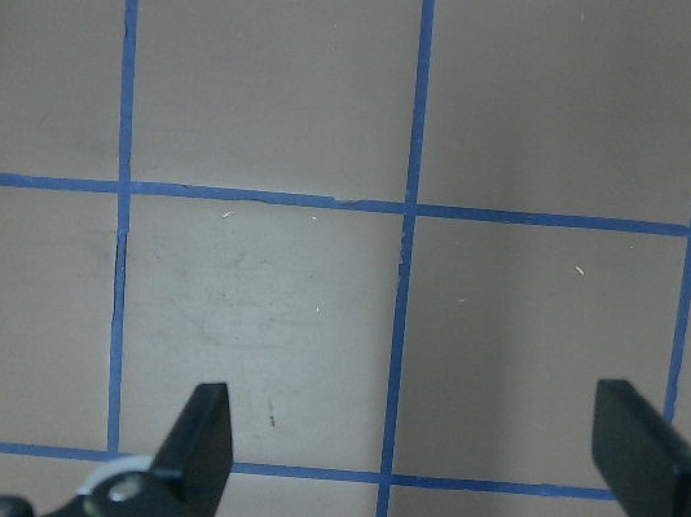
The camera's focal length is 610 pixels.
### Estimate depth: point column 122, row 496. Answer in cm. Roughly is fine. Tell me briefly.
From the lens, point column 122, row 496 is about 10cm away.

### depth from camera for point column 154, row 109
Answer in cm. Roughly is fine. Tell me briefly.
Point column 154, row 109 sits 50cm from the camera.

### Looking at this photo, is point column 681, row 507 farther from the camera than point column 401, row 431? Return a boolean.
false

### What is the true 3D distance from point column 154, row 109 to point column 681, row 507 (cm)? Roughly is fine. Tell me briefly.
A straight line from point column 154, row 109 to point column 681, row 507 would be 48cm long.

